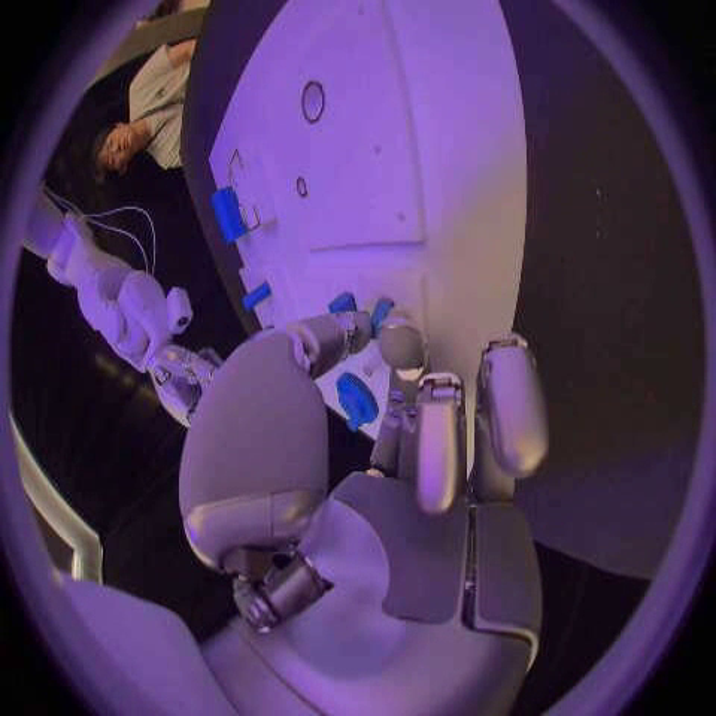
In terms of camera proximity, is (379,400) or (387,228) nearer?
(387,228)

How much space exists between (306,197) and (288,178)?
2.6 centimetres

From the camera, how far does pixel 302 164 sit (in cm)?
11.7

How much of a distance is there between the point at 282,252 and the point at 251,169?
0.253 ft

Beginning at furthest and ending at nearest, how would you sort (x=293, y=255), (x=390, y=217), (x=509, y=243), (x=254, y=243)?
(x=254, y=243) → (x=293, y=255) → (x=390, y=217) → (x=509, y=243)

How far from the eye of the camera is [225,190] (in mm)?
188

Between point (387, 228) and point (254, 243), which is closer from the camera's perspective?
point (387, 228)

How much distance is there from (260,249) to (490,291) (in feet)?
0.82

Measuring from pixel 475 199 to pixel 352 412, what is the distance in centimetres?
20.8

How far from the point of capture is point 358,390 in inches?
8.74

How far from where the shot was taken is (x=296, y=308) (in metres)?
0.23

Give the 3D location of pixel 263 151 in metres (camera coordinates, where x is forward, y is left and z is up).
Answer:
(0.132, 0.087, 0.149)

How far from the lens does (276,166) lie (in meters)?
0.13

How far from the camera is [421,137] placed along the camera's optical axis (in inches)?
2.89

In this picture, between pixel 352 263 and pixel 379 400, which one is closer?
pixel 352 263

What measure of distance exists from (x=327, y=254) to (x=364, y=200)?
0.185ft

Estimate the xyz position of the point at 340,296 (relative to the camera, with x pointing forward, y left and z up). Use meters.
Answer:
(0.151, 0.015, 0.038)

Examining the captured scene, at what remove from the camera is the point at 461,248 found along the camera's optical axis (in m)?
0.09

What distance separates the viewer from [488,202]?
0.236 feet

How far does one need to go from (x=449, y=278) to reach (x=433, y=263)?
11 mm

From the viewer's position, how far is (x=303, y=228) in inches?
5.96

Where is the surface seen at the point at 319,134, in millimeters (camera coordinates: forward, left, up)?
(96, 26, 114)

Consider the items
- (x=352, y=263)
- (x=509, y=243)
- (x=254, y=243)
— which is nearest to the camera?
(x=509, y=243)
